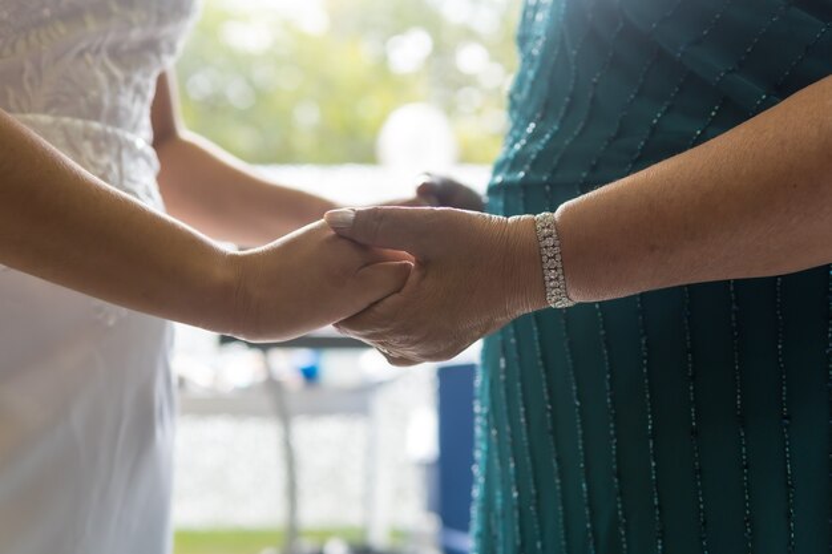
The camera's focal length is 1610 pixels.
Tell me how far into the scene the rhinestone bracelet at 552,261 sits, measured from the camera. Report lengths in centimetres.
97.1 centimetres or so.
